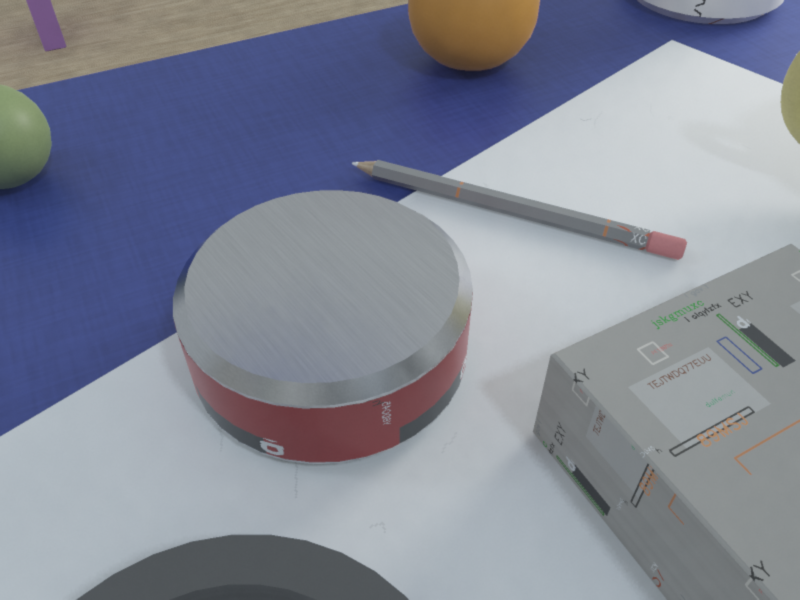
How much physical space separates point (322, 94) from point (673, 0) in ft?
0.637

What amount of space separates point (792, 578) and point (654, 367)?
0.055m

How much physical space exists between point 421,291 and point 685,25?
27.7 centimetres

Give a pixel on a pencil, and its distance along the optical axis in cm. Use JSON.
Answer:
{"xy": [527, 209], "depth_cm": 27.3}

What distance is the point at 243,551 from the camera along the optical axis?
0.533 ft

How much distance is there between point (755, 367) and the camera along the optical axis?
0.598 ft

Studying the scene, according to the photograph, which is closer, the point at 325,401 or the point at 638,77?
the point at 325,401

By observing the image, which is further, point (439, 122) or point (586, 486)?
point (439, 122)

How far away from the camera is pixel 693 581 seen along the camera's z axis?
0.165 m

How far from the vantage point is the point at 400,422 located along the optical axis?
0.197 metres

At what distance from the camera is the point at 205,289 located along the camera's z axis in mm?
203

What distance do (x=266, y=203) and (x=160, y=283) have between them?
0.179 ft

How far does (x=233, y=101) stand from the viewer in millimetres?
337

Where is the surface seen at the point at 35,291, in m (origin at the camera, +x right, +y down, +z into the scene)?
(-0.125, -0.003, 0.253)

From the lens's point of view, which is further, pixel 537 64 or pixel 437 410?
pixel 537 64

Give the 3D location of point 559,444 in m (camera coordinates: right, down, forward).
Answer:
(0.043, 0.039, 0.199)

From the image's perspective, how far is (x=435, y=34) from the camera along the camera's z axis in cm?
32.8

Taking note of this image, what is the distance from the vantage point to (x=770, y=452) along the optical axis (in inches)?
6.51
